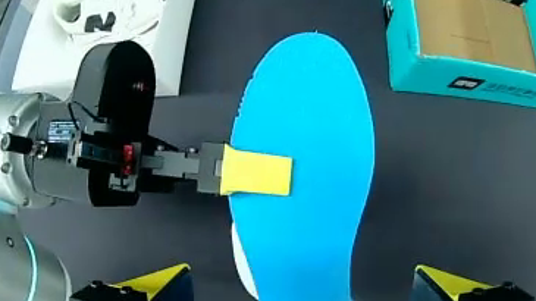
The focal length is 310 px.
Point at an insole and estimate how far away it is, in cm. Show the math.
Location: (303, 106)
Edges: (232, 215), (360, 218)
Apparent span = √((360 − 232)² + (218 − 215)²) = 128 px
Actual span ≈ 7.6 cm
Distance = focal length × actual span / apparent span = 310 × 7.6 / 128 = 18.4 cm
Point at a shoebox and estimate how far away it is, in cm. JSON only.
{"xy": [479, 28], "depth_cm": 57.0}
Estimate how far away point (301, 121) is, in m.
0.185
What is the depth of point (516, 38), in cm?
57.0
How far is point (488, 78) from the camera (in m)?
0.451
